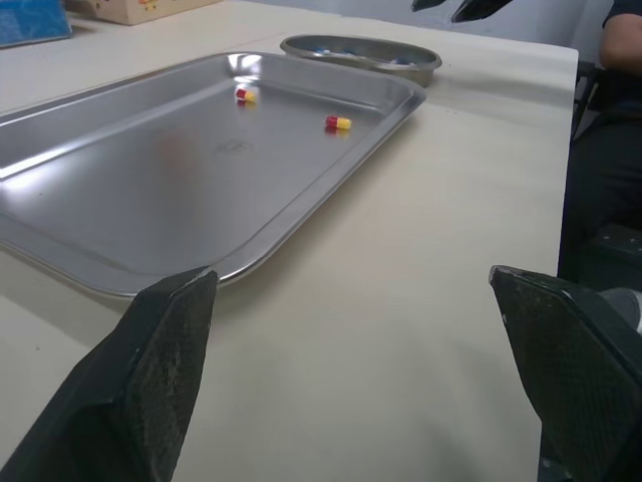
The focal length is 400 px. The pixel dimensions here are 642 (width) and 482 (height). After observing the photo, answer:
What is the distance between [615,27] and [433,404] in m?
1.256

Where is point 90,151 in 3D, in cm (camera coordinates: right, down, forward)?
(-15.4, -6.0, 26.1)

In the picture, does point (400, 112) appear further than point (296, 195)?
Yes

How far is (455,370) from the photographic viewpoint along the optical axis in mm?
143

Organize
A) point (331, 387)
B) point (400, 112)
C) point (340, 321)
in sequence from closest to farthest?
point (331, 387) → point (340, 321) → point (400, 112)

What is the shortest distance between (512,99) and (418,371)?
35.7 cm

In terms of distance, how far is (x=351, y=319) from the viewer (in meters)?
0.162

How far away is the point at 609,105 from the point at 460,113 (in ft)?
3.206

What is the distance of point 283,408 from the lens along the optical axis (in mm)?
127

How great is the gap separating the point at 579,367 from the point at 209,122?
0.989 feet

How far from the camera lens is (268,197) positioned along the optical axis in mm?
227

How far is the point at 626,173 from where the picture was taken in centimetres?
85.5

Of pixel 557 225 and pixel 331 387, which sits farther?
pixel 557 225

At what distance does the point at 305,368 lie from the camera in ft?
0.464

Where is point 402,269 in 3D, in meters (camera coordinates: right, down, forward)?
(0.038, 0.013, 0.188)

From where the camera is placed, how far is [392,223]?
218 mm

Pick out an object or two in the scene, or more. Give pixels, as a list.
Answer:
- tray [150, 192]

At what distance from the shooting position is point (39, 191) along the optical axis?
22.0 centimetres
